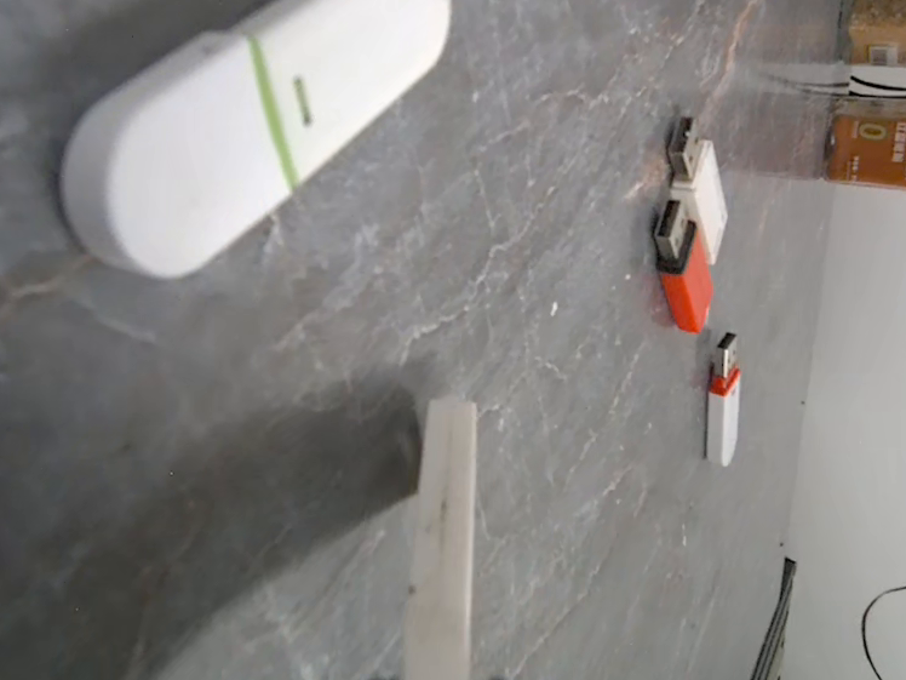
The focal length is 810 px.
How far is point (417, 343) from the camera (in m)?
0.131
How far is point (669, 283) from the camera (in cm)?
23.9
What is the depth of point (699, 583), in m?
0.360
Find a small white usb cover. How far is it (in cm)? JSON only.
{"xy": [207, 138], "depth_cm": 7.8}
